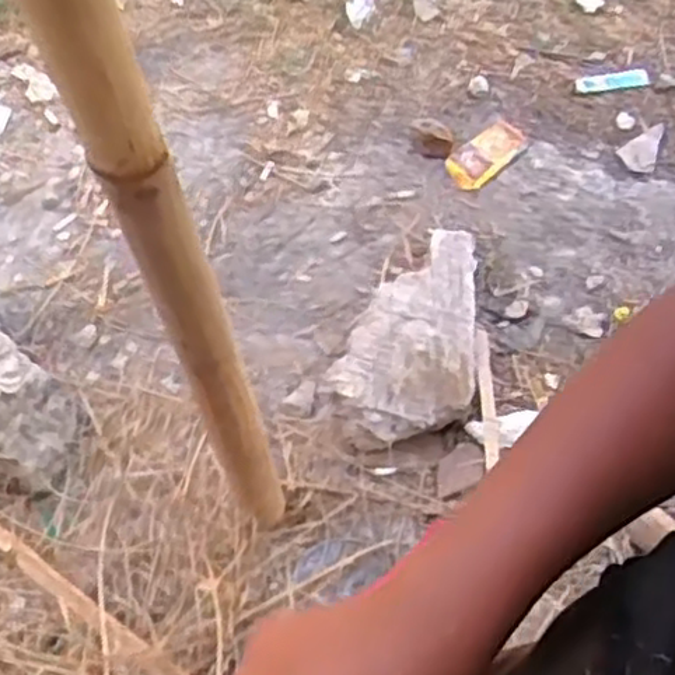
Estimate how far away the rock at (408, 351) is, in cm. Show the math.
Edge pixels: (431, 230), (431, 430)
Physical size ~ 21.1 cm
Size in pixels = 430 - 230 = 200 px
Focal length ~ 930 px
Depth = focal length * physical size / size in pixels = 930 * 21.1 / 200 = 98.1 cm
